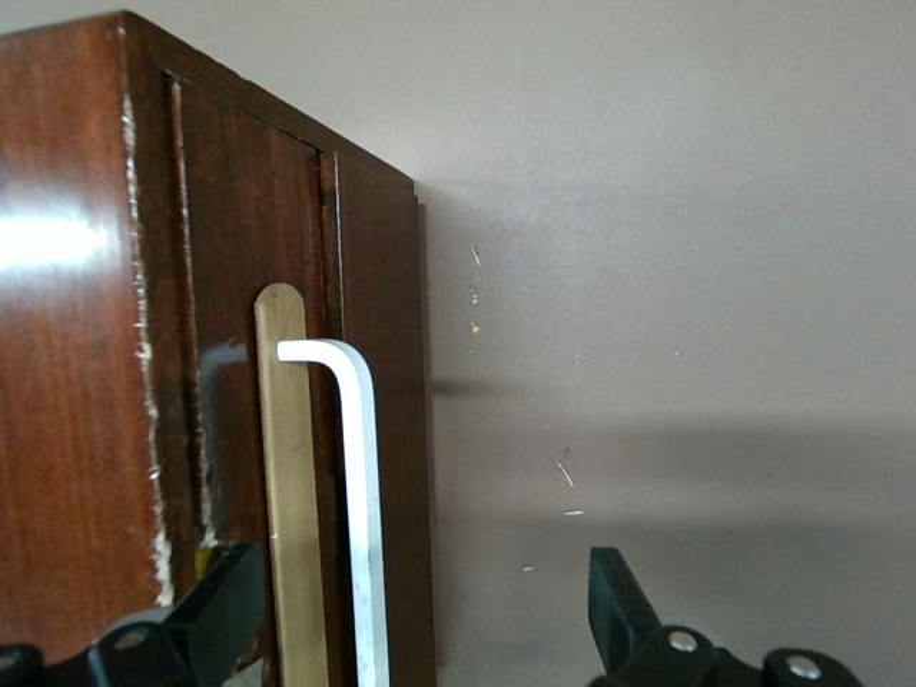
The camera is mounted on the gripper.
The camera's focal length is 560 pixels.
Judging by the wrist camera, the tool tip reaches alignment with the white handle at x=345, y=361 by moving up.
For the fingers to line up with the white handle at x=345, y=361, the hand should shift 0.030 m to the left.
Moving straight along its axis, the tool tip reaches the level of the white handle at x=345, y=361 after 0.032 m.
